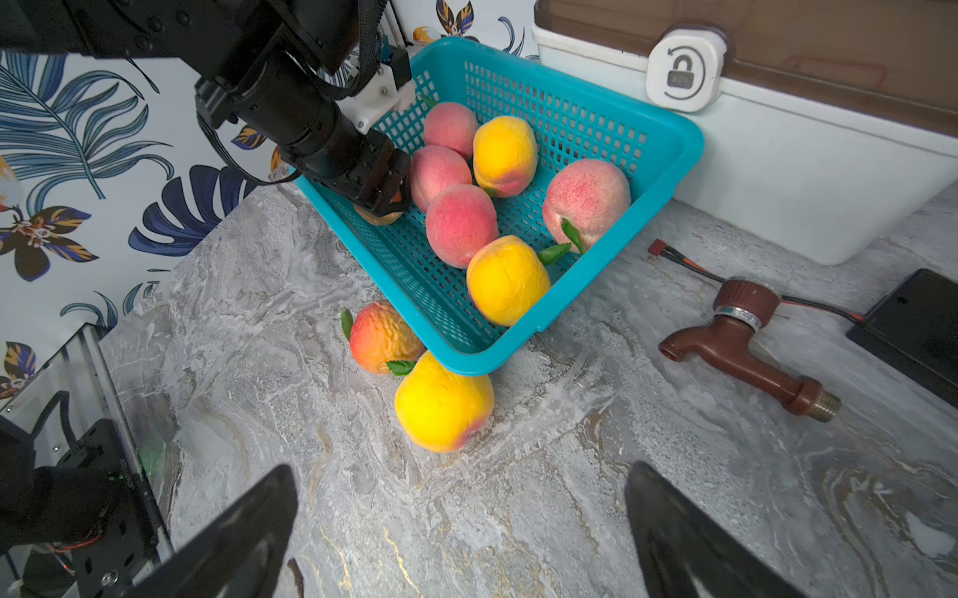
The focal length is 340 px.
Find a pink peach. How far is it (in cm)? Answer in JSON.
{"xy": [460, 217], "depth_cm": 32.4}
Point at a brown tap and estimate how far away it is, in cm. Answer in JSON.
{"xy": [746, 302], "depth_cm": 25.7}
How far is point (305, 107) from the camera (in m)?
0.276
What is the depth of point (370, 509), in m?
0.299
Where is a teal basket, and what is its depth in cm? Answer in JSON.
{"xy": [587, 121], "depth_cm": 32.4}
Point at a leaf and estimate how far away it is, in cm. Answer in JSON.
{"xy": [400, 368], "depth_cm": 29.3}
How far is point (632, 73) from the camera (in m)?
0.280
